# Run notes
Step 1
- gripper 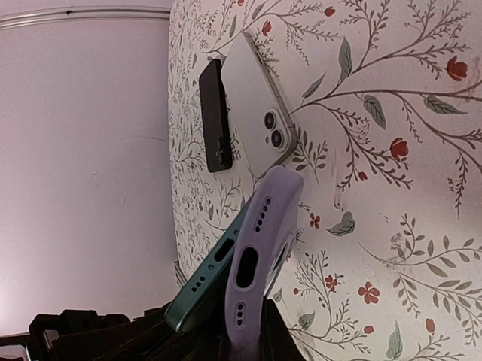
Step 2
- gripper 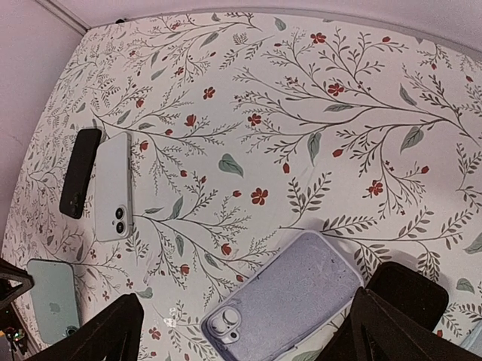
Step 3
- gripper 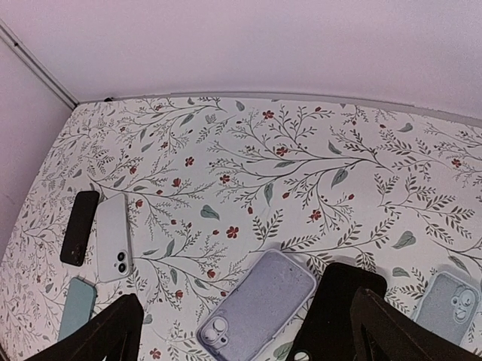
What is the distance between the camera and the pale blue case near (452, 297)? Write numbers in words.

two hundred three millimetres

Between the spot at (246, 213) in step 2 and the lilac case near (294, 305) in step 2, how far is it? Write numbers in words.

ninety-eight millimetres

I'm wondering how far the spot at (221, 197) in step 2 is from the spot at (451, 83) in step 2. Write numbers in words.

two hundred seventy-three millimetres

